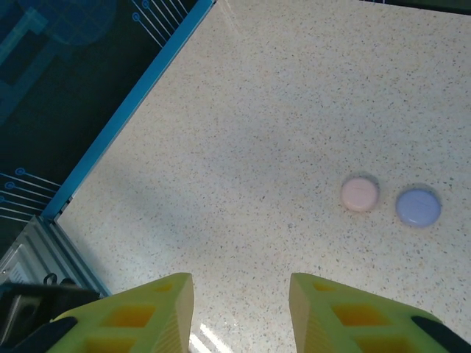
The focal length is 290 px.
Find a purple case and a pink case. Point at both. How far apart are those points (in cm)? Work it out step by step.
Purple case: pixel (418, 207), depth ≈ 35.7 cm
Pink case: pixel (360, 194), depth ≈ 39.1 cm
Offset in the image plane ≈ 6.1 cm
Depth offset = 39.1 − 35.7 = 3.4 cm
Straight-line distance = √(offset in the image plane² + depth offset²) = √(6.1² + 3.4²) = 7.0 cm
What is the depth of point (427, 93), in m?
0.421
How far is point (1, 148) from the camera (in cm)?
57.7
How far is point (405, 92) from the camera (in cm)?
43.5
